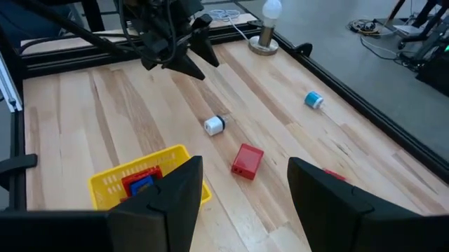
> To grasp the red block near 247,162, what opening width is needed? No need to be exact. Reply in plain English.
The red block near 247,162 is approximately 4 cm in width.
